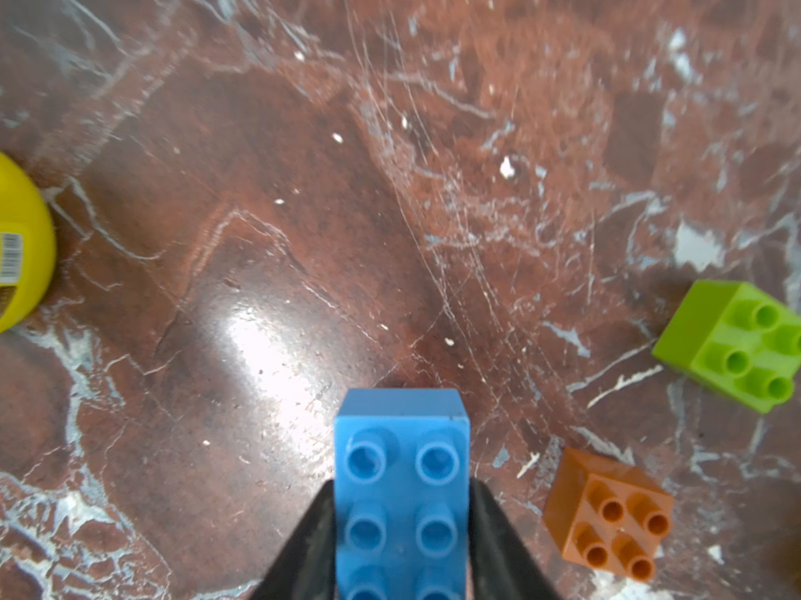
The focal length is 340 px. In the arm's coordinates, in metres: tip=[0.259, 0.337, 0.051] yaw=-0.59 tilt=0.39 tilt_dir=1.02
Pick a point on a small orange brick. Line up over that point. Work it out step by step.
Small orange brick: at (608, 511)
Where the gripper would land: (404, 494)
Offset right in the picture ≈ 0.072 m
Offset up in the picture ≈ -0.019 m
Picture right, in the arm's axes = (cos(yaw), sin(yaw)) = (cos(-0.59), sin(-0.59)) = (0.831, -0.556)
Picture up, in the arm's axes = (-sin(yaw), cos(yaw)) = (0.556, 0.831)
Move = offset right · picture right + offset up · picture up = 0.072 · (0.831, -0.556) + (-0.019) · (0.556, 0.831) = (0.049, -0.056) m
Goal = tip + move = (0.259, 0.337) + (0.049, -0.056) = (0.308, 0.281) m
Distance to move = √(0.049² + (-0.056)²) = 0.074 m
Lined up to begin with (within 0.02 m)? 0.074 ≥ 0.02, so no
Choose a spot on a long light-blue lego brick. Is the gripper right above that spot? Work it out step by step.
Long light-blue lego brick: at (400, 430)
Where the gripper would land: (404, 494)
Offset right in the picture ≈ -0.001 m
Offset up in the picture ≈ 0.022 m
Picture right, in the arm's axes = (cos(yaw), sin(yaw)) = (cos(-0.59), sin(-0.59)) = (0.831, -0.556)
Picture up, in the arm's axes = (-sin(yaw), cos(yaw)) = (0.556, 0.831)
Move = offset right · picture right + offset up · picture up = -0.001 · (0.831, -0.556) + 0.022 · (0.556, 0.831) = (0.011, 0.019) m
Goal = tip + move = (0.259, 0.337) + (0.011, 0.019) = (0.270, 0.356) m
Distance to move = √(0.011² + 0.019²) = 0.022 m
Lined up (within 0.02 m)? 0.022 ≥ 0.02, so no
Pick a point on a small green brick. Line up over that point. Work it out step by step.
Small green brick: at (738, 340)
Where the gripper would land: (404, 494)
Offset right in the picture ≈ 0.112 m
Offset up in the picture ≈ 0.038 m
Picture right, in the arm's axes = (cos(yaw), sin(yaw)) = (cos(-0.59), sin(-0.59)) = (0.831, -0.556)
Picture up, in the arm's axes = (-sin(yaw), cos(yaw)) = (0.556, 0.831)
Move = offset right · picture right + offset up · picture up = 0.112 · (0.831, -0.556) + 0.038 · (0.556, 0.831) = (0.114, -0.031) m
Goal = tip + move = (0.259, 0.337) + (0.114, -0.031) = (0.373, 0.306) m
Distance to move = √(0.114² + (-0.031)²) = 0.118 m
Lined up to begin with (within 0.02 m)? 0.118 ≥ 0.02, so no
